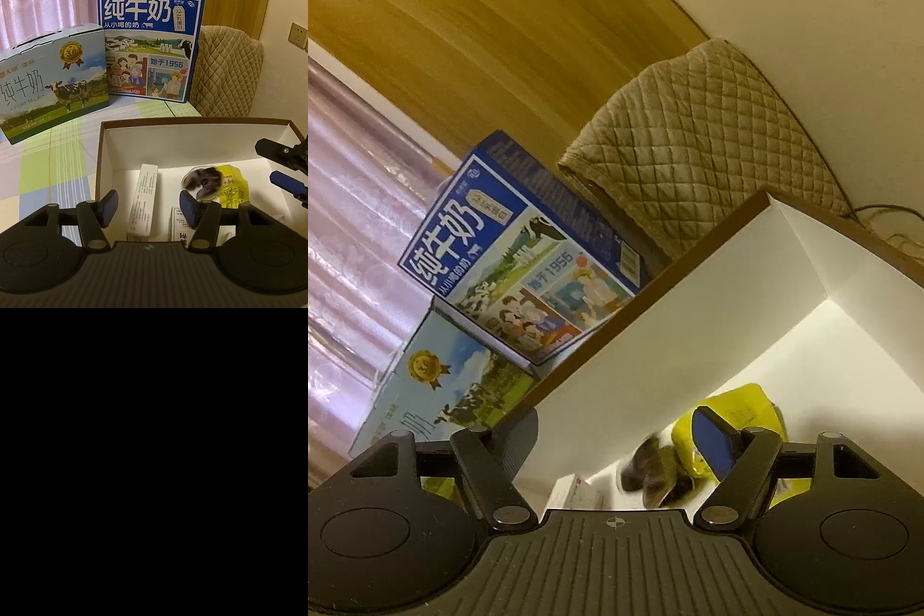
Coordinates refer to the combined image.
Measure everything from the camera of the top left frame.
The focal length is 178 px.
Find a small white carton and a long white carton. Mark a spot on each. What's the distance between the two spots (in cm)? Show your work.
Small white carton: at (177, 225), depth: about 21.5 cm
Long white carton: at (143, 196), depth: about 22.5 cm
Difference across the image: about 5.7 cm
Depth difference = 22.5 - 21.5 = 1.0 cm
Straight-line distance = sqrt(difference across the image^2 + depth difference^2) = sqrt(5.7^2 + 1.0^2) = 5.8 cm
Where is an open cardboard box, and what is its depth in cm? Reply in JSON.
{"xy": [100, 151], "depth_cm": 20.2}
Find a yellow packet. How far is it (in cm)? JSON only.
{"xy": [233, 189], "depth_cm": 27.7}
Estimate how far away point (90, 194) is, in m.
0.28
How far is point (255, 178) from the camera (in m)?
0.32
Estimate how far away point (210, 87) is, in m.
0.56
